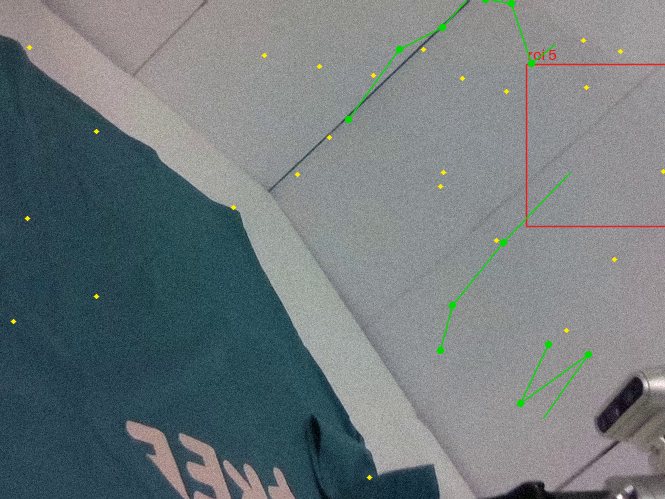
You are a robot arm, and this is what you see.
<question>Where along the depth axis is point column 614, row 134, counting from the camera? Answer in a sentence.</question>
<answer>In this image, the depth of point column 614, row 134 is roughly 98.9cm.</answer>
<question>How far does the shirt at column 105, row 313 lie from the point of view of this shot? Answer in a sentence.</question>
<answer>The shirt at column 105, row 313 appears at a camera distance of 40.9cm.</answer>
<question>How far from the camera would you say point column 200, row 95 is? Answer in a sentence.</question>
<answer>The depth of point column 200, row 95 is 110.4cm.</answer>
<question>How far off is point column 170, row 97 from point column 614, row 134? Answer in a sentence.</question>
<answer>The vector from point column 614, row 134 to point column 170, row 97 has a length of 72.0cm.</answer>
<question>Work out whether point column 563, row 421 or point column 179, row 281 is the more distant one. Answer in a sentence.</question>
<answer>From the camera's viewpoint, the farther of point column 563, row 421 and point column 179, row 281 is point column 563, row 421.</answer>
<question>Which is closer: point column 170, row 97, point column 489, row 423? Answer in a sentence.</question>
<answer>Of point column 170, row 97 and point column 489, row 423, the one in front from the camera's view is point column 489, row 423.</answer>
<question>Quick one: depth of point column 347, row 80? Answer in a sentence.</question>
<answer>Point column 347, row 80 appears at a camera distance of 122.9cm.</answer>
